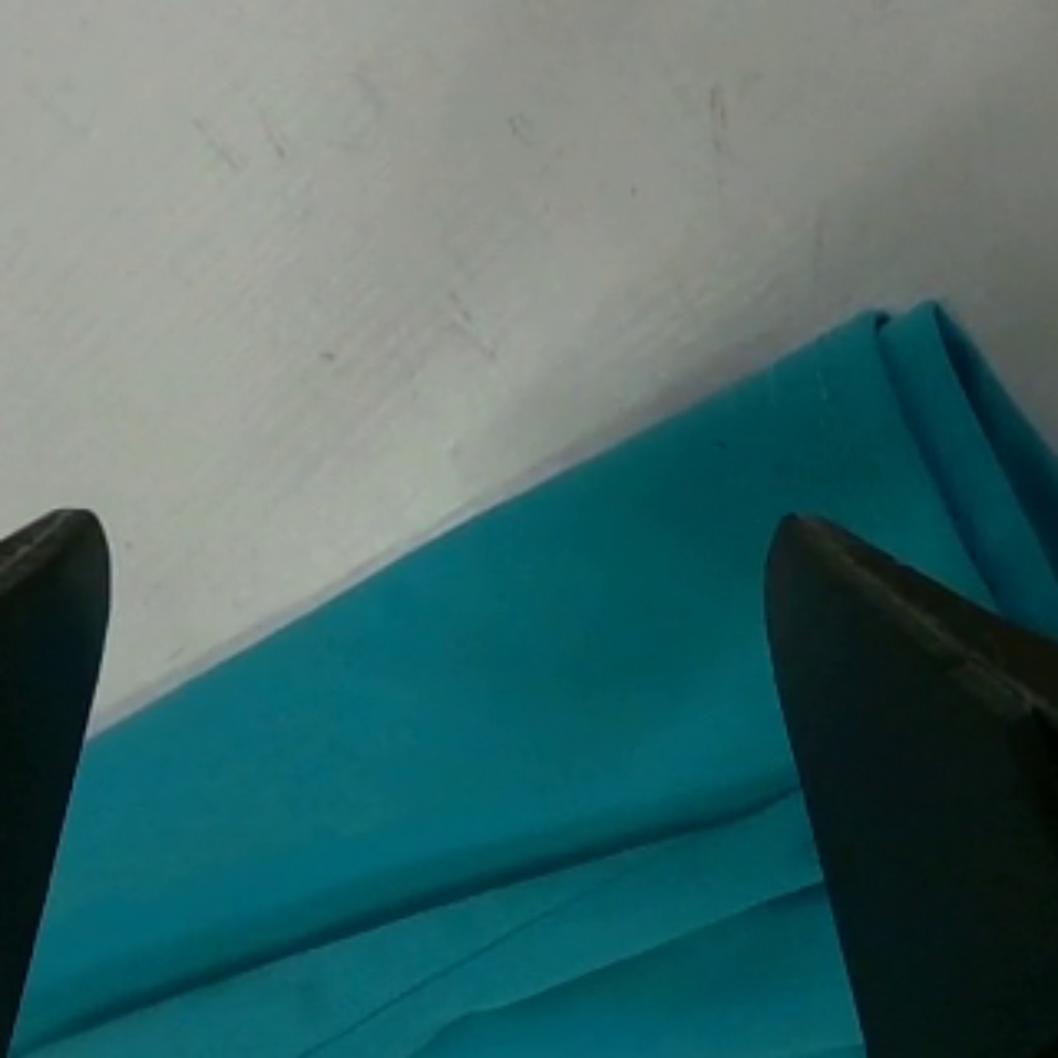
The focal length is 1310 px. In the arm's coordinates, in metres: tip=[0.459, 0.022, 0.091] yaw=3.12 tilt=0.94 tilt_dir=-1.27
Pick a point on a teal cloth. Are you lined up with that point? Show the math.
Teal cloth: at (447, 877)
Where the gripper would land if lowered vertically: (611, 471)
Offset right in the image ≈ -0.029 m
Offset up in the image ≈ -0.074 m
Image right, in the arm's axes = (cos(yaw), sin(yaw)) = (cos(3.12), sin(3.12)) = (-1.000, 0.022)
Image up, in the arm's axes = (-sin(yaw), cos(yaw)) = (-0.022, -1.000)
Move = offset right · image right + offset up · image up = -0.029 · (-1.000, 0.022) + (-0.074) · (-0.022, -1.000) = (0.031, 0.073) m
Goal = tip + move = (0.459, 0.022) + (0.031, 0.073) = (0.490, 0.095) m
Length of the move = √(0.031² + 0.073²) = 0.079 m
Lined up (within 0.02 m)? 0.079 ≥ 0.02, so no
